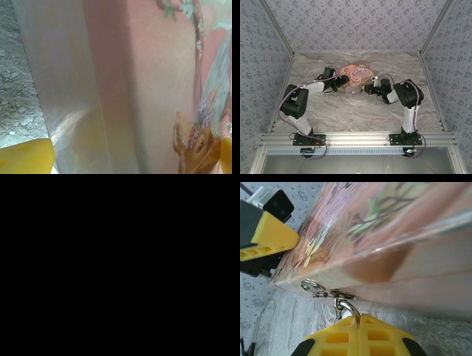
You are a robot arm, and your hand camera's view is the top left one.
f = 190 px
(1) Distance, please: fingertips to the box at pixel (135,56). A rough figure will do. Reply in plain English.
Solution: I estimate 6 cm.
